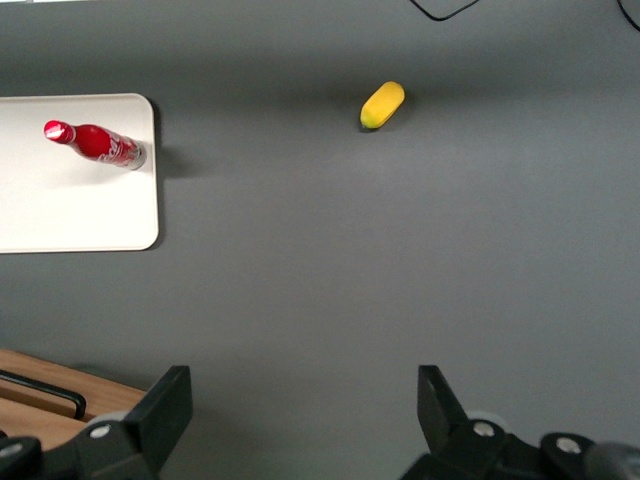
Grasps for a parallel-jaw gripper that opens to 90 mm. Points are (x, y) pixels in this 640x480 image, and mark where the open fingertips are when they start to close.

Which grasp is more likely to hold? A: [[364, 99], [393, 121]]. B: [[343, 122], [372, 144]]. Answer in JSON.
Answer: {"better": "A", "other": "misses"}

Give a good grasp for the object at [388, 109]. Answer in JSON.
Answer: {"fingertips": [[367, 94], [395, 121]]}

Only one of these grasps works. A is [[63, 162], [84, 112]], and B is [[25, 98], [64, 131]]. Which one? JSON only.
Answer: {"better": "A", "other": "finger_hits_object"}

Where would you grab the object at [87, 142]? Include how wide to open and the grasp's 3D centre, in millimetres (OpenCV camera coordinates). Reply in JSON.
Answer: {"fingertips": [[71, 158], [82, 117]], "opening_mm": 57, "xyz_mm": [-334, -138, 515]}

